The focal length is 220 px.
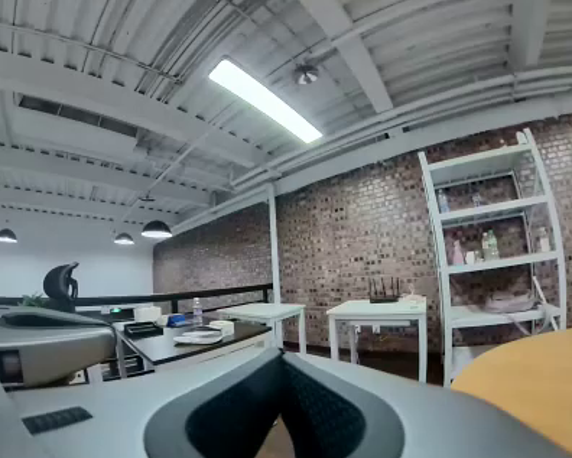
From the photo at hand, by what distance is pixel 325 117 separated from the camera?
2.65 m

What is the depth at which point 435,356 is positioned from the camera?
1.92 metres

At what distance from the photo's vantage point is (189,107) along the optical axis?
7.371 ft

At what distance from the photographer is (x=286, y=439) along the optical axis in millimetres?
1094

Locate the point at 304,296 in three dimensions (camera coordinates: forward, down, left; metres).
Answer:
(3.084, 0.992, -0.265)

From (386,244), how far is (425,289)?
68.4 centimetres

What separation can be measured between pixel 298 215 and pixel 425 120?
2.10 meters

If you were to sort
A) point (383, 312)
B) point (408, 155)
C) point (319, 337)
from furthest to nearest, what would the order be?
1. point (319, 337)
2. point (408, 155)
3. point (383, 312)

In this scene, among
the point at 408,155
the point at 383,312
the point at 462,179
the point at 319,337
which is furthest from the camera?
the point at 319,337

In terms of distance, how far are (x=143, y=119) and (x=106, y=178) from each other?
1.95 m

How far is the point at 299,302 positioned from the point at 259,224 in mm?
1521

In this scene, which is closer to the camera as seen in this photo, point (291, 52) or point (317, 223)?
point (291, 52)

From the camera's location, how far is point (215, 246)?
4536mm

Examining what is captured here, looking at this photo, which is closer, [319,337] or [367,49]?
[367,49]

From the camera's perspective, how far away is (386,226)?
8.229ft

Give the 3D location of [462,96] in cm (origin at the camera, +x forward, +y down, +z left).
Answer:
(172.3, -140.0, -183.2)

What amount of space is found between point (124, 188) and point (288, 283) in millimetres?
3236

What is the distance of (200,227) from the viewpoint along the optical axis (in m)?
5.04

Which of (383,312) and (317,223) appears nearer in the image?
(383,312)

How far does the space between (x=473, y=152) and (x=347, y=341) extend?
2791 millimetres

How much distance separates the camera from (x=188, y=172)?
3.39 meters

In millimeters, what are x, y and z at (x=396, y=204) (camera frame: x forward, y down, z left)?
(2459, -304, -1323)

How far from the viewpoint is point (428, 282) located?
2.13 m
